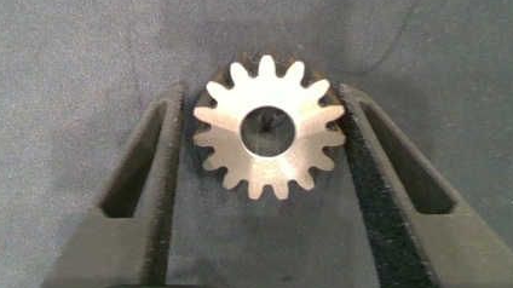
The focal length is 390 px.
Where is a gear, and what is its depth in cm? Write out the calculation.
Pixel: (267, 102)
Endpoints: (269, 56), (269, 184)
Apparent size = 184 - 56 = 128 px
Actual size ≈ 3.7 cm
Distance = focal length * actual size / apparent size = 390 * 3.7 / 128 = 11.3 cm
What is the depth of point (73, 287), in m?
0.062
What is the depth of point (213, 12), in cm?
12.3
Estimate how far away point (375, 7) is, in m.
0.118
